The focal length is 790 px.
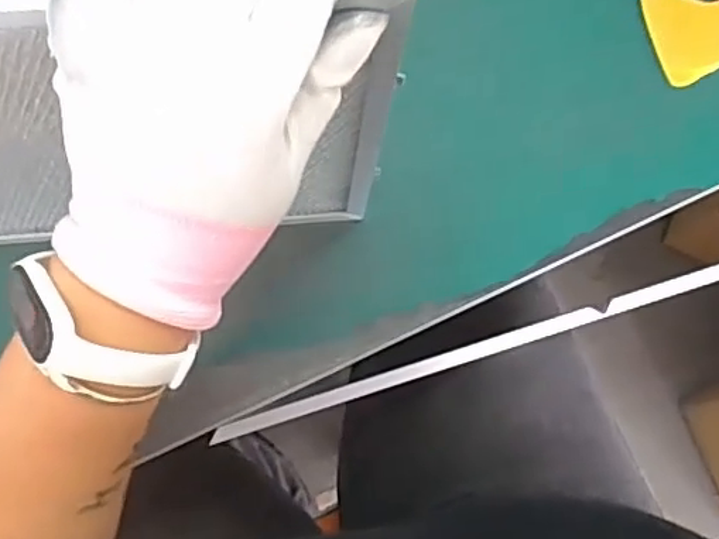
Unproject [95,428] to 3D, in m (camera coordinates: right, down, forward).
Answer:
(-0.102, 0.061, 0.298)

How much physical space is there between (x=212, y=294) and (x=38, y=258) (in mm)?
69

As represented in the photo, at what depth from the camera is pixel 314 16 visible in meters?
0.25

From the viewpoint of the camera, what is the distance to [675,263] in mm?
1271

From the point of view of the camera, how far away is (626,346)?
131.0 cm

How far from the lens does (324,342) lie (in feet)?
1.62

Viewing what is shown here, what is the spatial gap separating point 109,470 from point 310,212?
0.709 feet

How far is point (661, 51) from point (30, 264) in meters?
0.44

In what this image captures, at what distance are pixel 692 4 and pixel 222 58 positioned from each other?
42.1 cm

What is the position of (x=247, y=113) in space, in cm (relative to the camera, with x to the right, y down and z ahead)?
(-3.7, -5.1, 25.5)

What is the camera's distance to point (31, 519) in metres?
0.31

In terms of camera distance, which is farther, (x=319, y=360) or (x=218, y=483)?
(x=218, y=483)

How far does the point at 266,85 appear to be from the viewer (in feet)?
0.83

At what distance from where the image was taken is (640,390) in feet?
4.29

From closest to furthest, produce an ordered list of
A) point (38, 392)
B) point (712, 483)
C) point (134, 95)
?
point (134, 95)
point (38, 392)
point (712, 483)

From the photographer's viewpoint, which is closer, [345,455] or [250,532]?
[250,532]

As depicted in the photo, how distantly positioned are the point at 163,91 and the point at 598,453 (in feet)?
1.69

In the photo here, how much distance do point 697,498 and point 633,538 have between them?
1065mm

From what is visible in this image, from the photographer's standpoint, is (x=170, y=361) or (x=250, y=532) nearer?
(x=170, y=361)

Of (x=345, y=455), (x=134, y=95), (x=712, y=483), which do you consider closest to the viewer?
(x=134, y=95)

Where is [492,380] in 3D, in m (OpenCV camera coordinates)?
(0.103, 0.087, 0.633)

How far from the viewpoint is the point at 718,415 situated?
3.793ft

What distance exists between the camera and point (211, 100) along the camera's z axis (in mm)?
252
